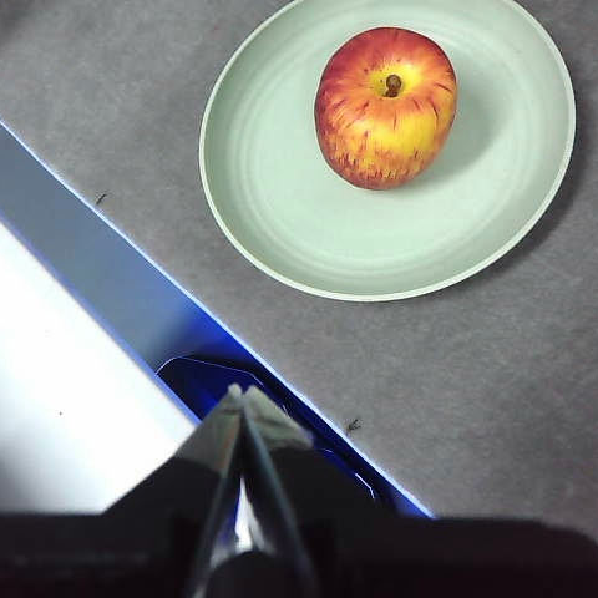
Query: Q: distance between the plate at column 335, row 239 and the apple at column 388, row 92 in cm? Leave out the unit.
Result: 8.5
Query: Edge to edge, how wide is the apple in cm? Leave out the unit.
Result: 6.6
